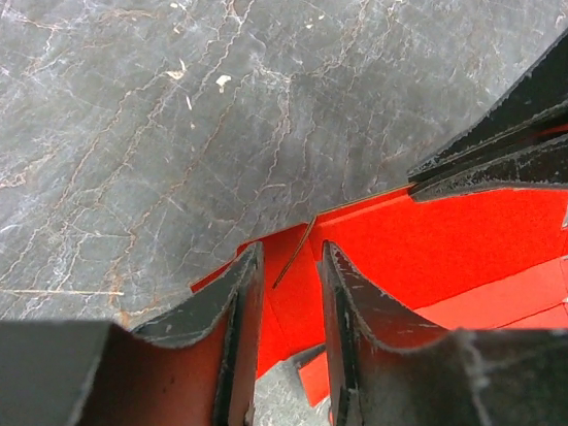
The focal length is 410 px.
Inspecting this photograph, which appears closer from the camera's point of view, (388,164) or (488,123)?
(488,123)

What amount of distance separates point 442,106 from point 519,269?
10.7 cm

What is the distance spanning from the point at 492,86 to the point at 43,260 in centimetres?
27.8

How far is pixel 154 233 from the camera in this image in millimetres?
202

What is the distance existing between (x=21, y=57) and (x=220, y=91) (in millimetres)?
100

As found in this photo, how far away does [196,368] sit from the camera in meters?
0.052

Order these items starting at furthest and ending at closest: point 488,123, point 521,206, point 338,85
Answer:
point 338,85, point 521,206, point 488,123

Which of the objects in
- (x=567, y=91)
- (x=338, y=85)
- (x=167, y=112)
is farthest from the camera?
(x=338, y=85)

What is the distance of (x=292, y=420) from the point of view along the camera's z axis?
0.200m

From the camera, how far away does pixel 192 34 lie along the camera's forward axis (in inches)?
8.79

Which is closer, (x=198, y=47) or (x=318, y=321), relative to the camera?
(x=318, y=321)

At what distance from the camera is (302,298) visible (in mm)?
190

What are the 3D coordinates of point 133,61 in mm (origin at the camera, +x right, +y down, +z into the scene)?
(-80, -81, 214)

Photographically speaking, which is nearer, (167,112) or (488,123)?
(488,123)

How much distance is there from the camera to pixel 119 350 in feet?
0.124

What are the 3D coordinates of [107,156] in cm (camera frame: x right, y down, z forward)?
(-8.8, -2.8, 20.4)

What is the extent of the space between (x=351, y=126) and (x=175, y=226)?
113 mm

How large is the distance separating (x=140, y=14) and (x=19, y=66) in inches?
2.62

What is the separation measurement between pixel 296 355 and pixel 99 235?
113mm

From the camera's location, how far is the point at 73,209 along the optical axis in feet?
0.645

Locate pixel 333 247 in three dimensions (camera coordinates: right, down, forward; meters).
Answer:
(0.017, 0.012, 0.143)

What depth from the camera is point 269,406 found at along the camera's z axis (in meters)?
0.199

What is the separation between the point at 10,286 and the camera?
18.6cm
